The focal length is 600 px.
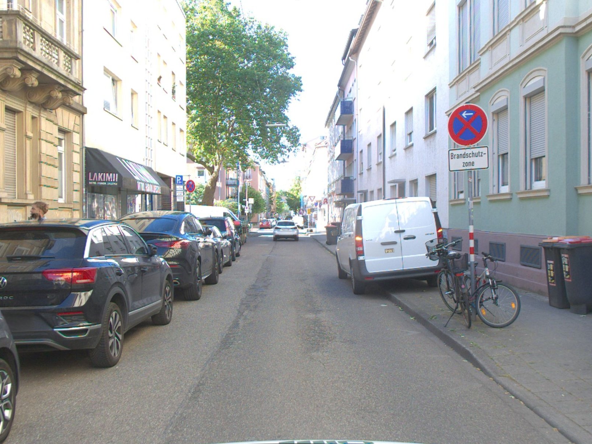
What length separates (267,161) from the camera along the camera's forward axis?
2766 inches

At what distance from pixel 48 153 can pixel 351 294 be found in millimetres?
9145

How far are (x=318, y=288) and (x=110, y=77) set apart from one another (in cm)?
1366

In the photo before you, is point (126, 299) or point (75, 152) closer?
point (126, 299)

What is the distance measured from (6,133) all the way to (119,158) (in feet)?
25.2

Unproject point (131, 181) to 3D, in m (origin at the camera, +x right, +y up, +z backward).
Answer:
(-5.62, 1.33, -20.43)

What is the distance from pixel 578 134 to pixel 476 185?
5840 mm

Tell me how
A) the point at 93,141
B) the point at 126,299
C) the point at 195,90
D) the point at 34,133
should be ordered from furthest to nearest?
1. the point at 195,90
2. the point at 93,141
3. the point at 34,133
4. the point at 126,299

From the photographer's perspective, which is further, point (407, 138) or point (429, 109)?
point (407, 138)

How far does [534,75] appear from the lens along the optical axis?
1153 centimetres

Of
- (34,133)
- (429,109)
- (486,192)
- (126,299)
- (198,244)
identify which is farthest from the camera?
(429,109)

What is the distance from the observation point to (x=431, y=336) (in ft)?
26.4

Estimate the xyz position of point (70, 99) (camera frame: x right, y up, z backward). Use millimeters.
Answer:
(-5911, 3061, -15640)

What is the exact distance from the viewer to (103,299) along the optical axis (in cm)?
603

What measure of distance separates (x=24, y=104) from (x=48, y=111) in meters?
1.27

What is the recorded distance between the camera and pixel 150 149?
95.0 feet

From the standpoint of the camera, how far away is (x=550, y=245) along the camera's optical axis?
9.48m

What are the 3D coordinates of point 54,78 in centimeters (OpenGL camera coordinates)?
(-571, 322, -1409)

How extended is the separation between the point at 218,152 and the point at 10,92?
4420 cm

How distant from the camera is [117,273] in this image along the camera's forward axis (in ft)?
21.4

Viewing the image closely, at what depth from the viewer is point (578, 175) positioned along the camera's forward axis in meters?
10.1

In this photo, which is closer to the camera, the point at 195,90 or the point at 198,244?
the point at 198,244

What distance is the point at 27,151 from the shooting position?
1472 centimetres
